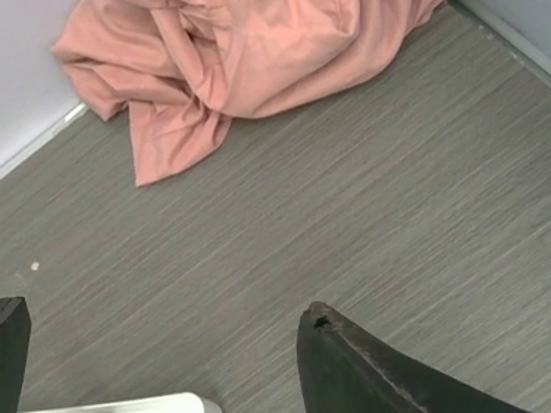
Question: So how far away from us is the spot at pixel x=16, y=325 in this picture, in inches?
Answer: ~5.2 in.

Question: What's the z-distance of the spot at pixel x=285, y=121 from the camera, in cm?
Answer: ~51.6 cm.

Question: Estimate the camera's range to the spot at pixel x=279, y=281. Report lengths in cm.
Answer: ~46.5 cm.

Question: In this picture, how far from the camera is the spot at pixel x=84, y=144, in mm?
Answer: ~564 mm.

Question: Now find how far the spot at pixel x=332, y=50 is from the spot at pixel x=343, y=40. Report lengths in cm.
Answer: ~1.1 cm.

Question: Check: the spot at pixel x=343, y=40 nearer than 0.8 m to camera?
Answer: Yep.

